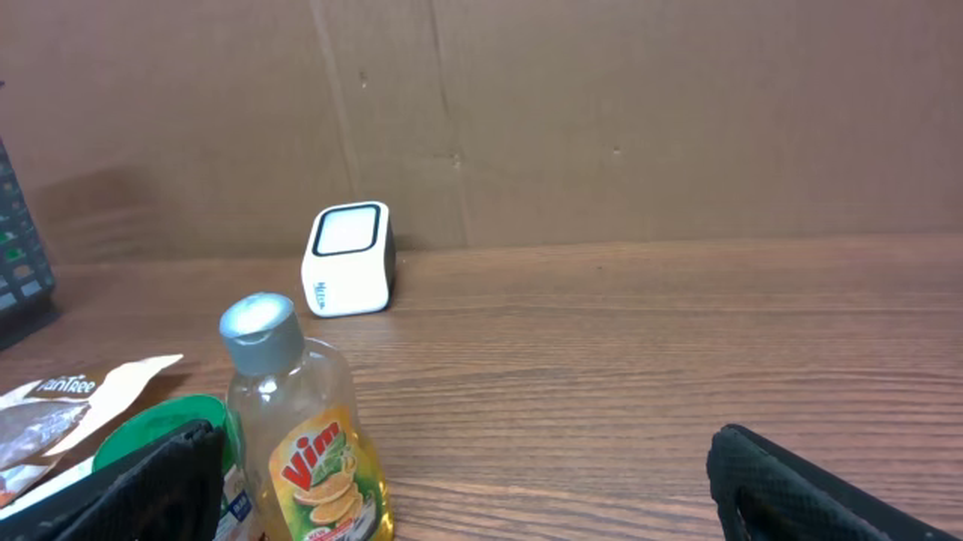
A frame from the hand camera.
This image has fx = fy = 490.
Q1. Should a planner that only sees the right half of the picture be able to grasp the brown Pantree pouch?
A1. no

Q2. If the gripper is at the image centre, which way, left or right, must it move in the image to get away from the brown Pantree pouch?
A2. right

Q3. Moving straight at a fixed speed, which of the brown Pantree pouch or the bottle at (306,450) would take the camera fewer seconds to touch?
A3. the bottle

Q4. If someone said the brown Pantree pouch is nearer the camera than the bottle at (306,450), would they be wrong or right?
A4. wrong

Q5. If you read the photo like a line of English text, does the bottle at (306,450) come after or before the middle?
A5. before

